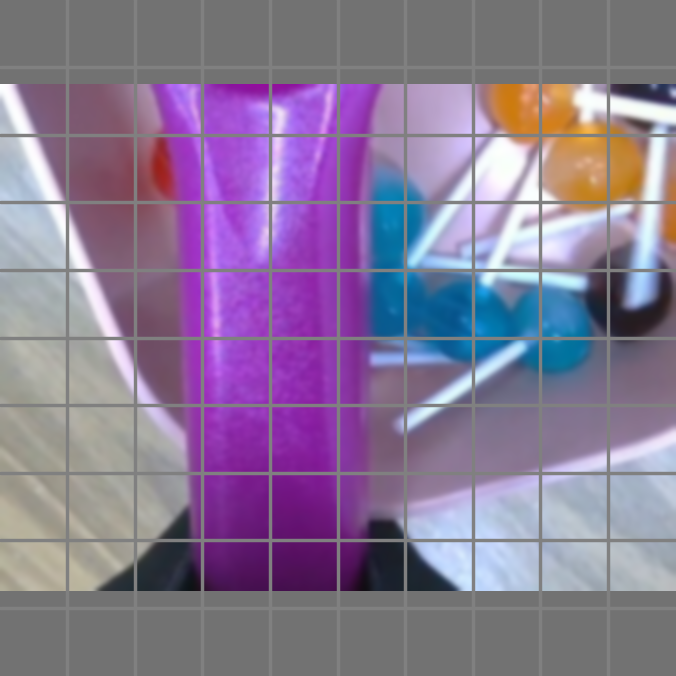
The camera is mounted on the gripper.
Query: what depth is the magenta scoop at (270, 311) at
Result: 9.7 centimetres or so.
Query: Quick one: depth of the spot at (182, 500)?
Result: Approximately 17.4 centimetres.
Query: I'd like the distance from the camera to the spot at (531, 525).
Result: It's 17.0 centimetres away.
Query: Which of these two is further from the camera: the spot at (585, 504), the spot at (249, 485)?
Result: The spot at (585, 504) is deeper.
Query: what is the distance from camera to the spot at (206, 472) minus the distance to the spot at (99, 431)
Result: I'd say -6.9 centimetres.
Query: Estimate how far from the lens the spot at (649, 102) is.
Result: Its depth is about 12.9 centimetres.
